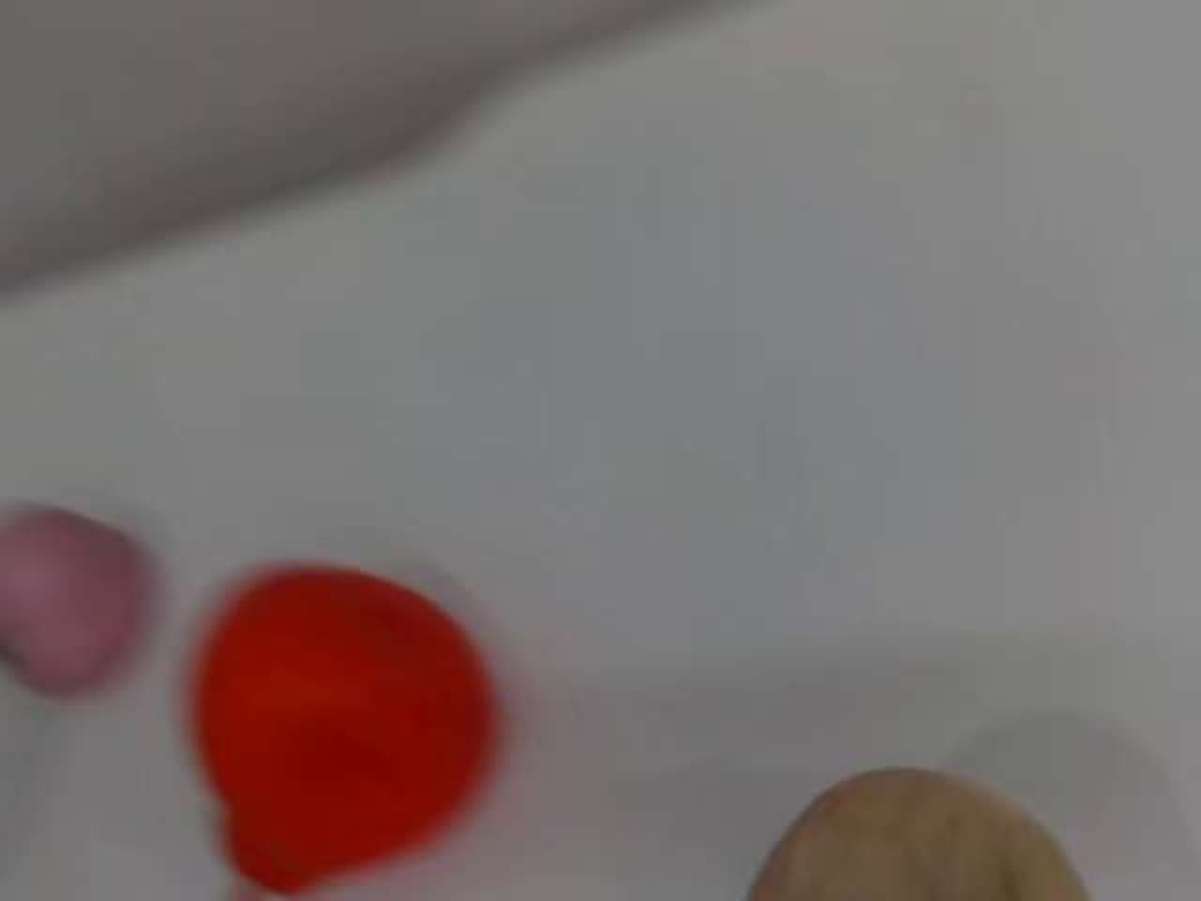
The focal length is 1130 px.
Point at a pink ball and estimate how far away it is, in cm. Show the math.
Pixel: (77, 580)
Edges: (76, 515), (76, 691)
Span in pixels = 691 - 515 = 176 px
Actual span ≈ 6.0 cm
Distance = focal length * actual span / span in pixels = 1130 * 6.0 / 176 = 38.5 cm
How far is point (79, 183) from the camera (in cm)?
48.3
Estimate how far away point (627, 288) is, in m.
0.379
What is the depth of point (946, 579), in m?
0.294
